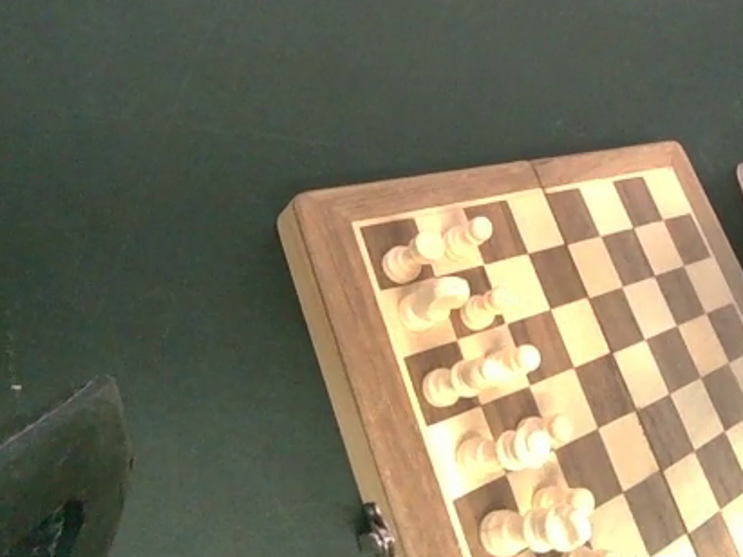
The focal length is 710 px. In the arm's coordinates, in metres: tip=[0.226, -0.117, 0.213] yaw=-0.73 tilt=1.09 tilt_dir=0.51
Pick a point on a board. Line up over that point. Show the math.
Board: pixel (662, 364)
Spot straight below the gripper: (145, 539)
Gap right in the picture ≈ 0.241 m
Gap up in the picture ≈ 0.096 m
Picture right, in the arm's axes = (cos(yaw), sin(yaw)) = (cos(-0.73), sin(-0.73)) = (0.745, -0.667)
Picture up, in the arm's axes = (-sin(yaw), cos(yaw)) = (0.667, 0.745)
Move = gap right * picture right + gap up * picture up = 0.241 * (0.745, -0.667) + 0.096 * (0.667, 0.745) = (0.244, -0.089) m
New position = tip + move = (0.226, -0.117) + (0.244, -0.089) = (0.470, -0.206) m
Length of the move = sqrt(0.244^2 + (-0.089)^2) = 0.260 m
Lined up already (within 0.02 m)? 0.260 >= 0.02, so no
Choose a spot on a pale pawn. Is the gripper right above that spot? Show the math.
Pale pawn: pixel (402, 264)
Spot straight below the gripper: (145, 539)
Gap right in the picture ≈ 0.078 m
Gap up in the picture ≈ 0.112 m
Picture right, in the arm's axes = (cos(yaw), sin(yaw)) = (cos(-0.73), sin(-0.73)) = (0.745, -0.667)
Picture up, in the arm's axes = (-sin(yaw), cos(yaw)) = (0.667, 0.745)
Move = gap right * picture right + gap up * picture up = 0.078 * (0.745, -0.667) + 0.112 * (0.667, 0.745) = (0.133, 0.031) m
New position = tip + move = (0.226, -0.117) + (0.133, 0.031) = (0.359, -0.086) m
Length of the move = sqrt(0.133^2 + 0.031^2) = 0.137 m
Lined up (within 0.02 m)? 0.137 >= 0.02, so no
